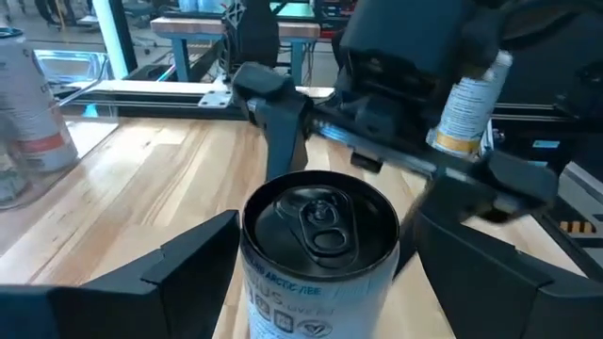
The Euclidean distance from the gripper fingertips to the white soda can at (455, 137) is 35.3 centimetres.
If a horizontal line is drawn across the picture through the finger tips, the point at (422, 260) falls below it.
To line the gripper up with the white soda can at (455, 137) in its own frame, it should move 18.9 centimetres to the right and 3.9 centimetres down.
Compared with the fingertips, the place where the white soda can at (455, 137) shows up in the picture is higher.
